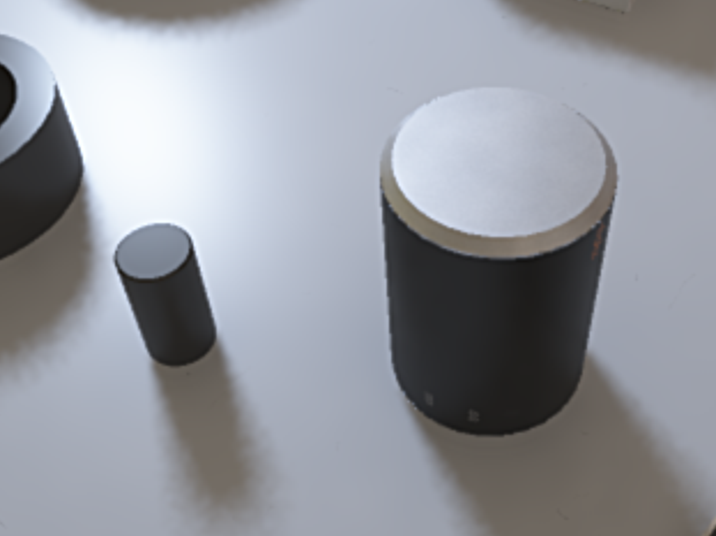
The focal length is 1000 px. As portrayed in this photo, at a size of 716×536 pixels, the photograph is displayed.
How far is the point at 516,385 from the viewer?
337 mm

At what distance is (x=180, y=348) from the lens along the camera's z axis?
0.387 m

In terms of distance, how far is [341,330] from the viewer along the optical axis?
40.3 centimetres

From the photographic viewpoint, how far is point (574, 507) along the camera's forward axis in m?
0.349

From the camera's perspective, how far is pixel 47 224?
0.445 m

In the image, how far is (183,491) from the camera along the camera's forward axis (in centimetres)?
36.3

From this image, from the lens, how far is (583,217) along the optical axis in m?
0.288
